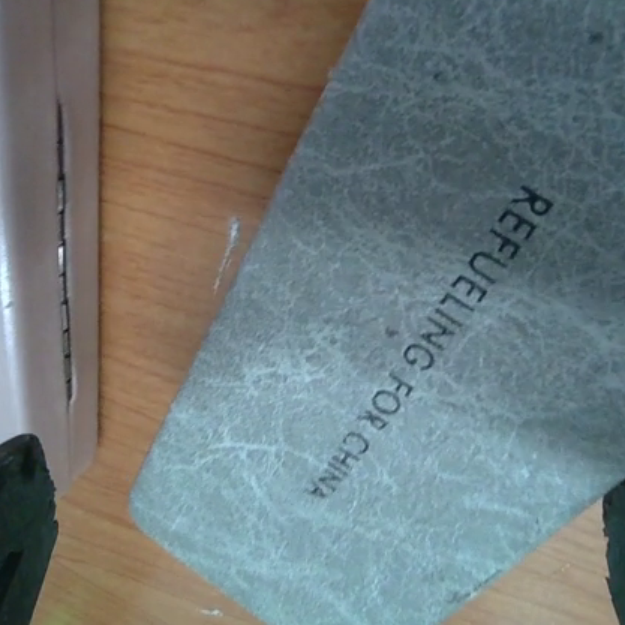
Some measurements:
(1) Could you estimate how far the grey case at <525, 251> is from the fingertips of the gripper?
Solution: Estimated at 4.7 centimeters.
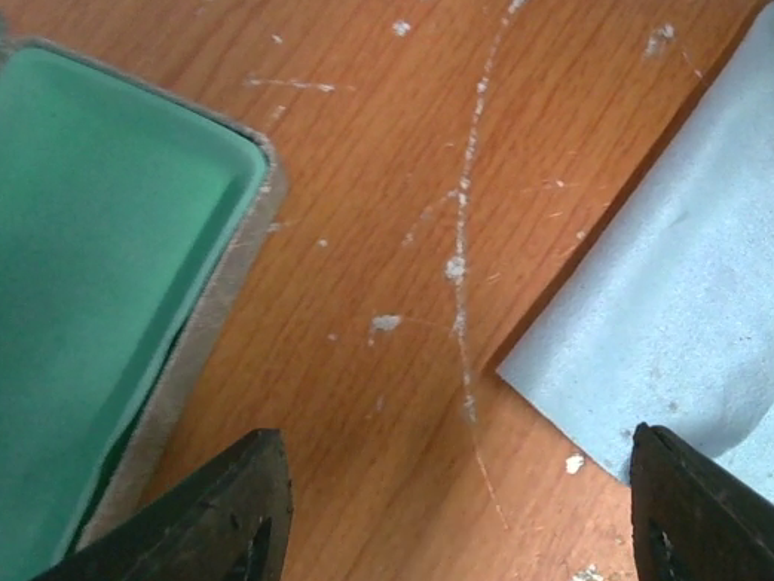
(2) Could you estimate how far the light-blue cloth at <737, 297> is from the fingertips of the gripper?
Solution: Estimated at 8.9 centimeters.
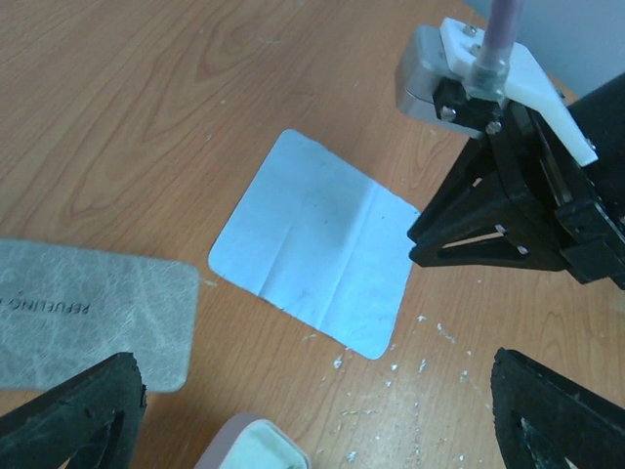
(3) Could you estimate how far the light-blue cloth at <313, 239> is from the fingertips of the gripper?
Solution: Estimated at 18.7 centimeters.
